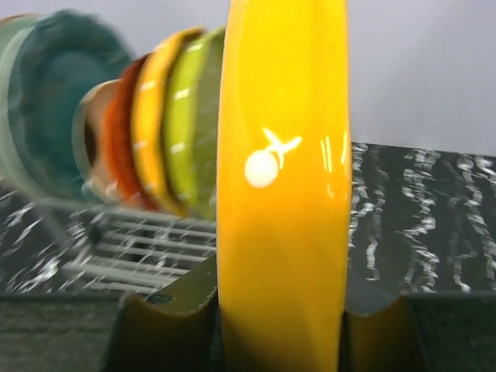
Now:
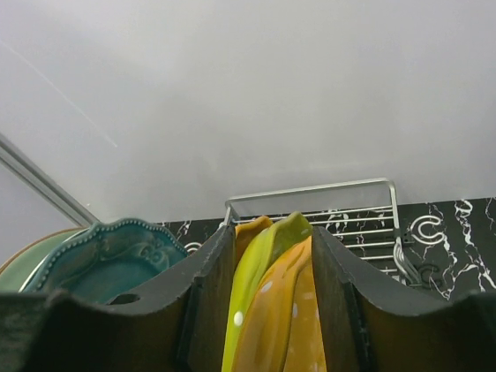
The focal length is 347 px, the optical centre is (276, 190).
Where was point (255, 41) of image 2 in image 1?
out of view
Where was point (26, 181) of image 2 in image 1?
out of view
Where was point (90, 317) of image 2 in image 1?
on the gripper
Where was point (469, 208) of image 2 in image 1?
[363, 148]
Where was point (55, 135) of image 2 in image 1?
out of view
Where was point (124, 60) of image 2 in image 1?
out of view
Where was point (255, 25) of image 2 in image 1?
out of view
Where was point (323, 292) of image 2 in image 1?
on the gripper
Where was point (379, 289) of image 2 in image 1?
on the gripper
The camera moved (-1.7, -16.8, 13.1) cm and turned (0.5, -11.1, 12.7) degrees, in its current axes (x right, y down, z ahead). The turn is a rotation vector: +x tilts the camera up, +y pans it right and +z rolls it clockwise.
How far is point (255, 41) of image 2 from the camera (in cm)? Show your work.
Match in image 1: out of view, so can't triangulate
Depth ≈ 42.6 cm
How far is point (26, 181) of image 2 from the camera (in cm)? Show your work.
Match in image 1: out of view, so can't triangulate
Depth ≈ 68.8 cm
